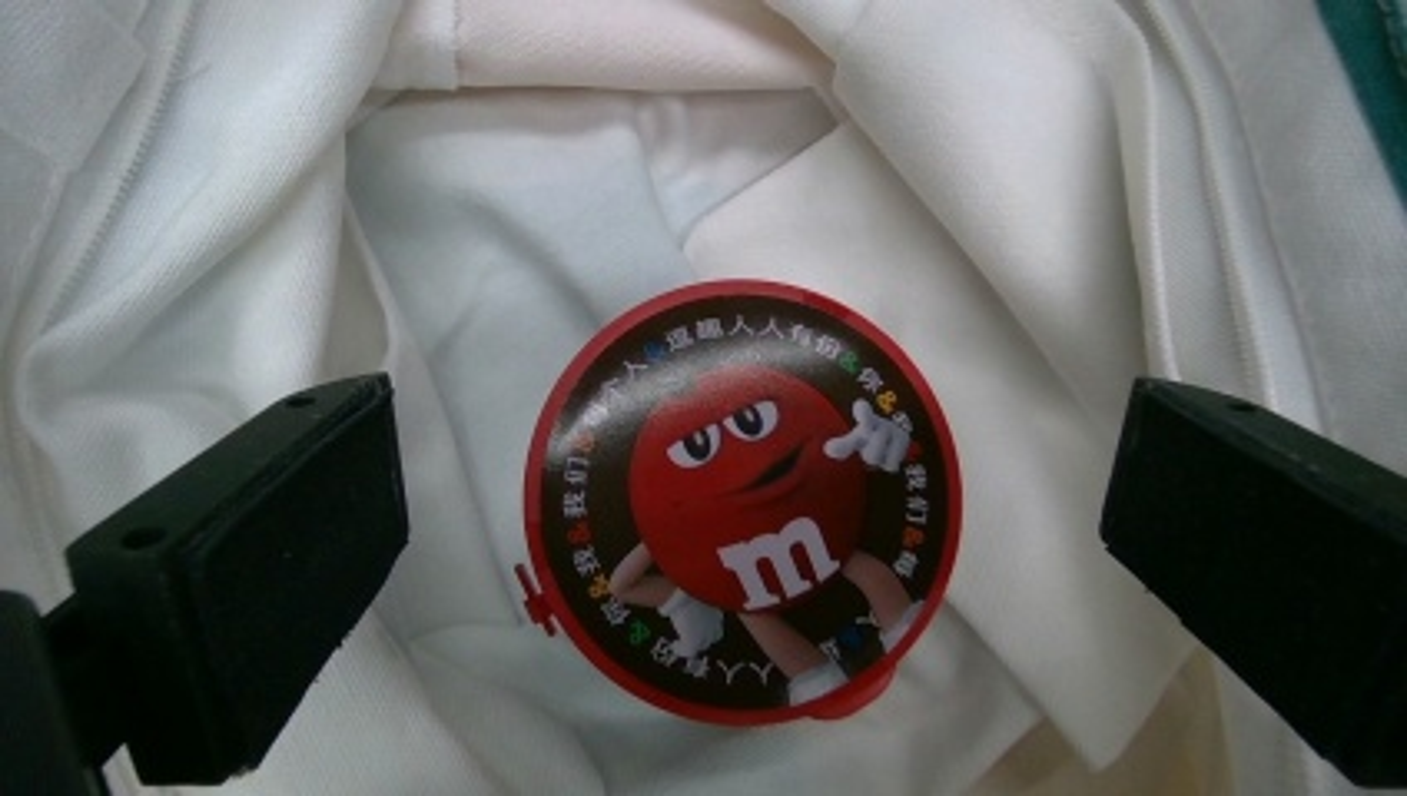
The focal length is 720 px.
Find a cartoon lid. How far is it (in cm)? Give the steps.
Pixel: (744, 499)
Endpoints: (726, 722), (758, 282)
Apparent size = sqrt((758 - 726)^2 + (722 - 282)^2) = 441 px
Actual size: about 6.4 cm
Distance = focal length * actual size / apparent size = 720 * 6.4 / 441 = 10.4 cm
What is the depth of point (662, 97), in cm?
18.8
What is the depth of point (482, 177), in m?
0.181
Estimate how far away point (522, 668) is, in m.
0.153
